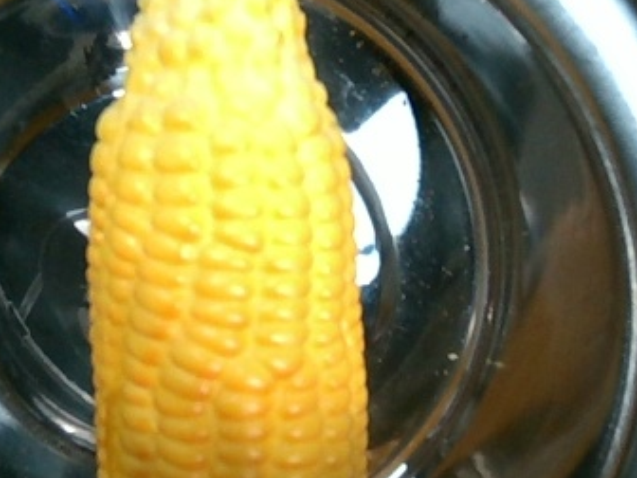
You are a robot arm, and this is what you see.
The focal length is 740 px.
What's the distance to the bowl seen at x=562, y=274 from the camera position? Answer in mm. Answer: 174 millimeters
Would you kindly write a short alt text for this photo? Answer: A yellow ear of corn rests in a shiny, round container.
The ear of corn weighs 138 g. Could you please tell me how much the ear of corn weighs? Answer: 138 g
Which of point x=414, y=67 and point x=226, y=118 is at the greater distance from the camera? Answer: Point x=414, y=67
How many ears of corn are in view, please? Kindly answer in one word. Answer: One
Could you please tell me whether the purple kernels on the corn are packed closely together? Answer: They're close together, but yellow, not purple.
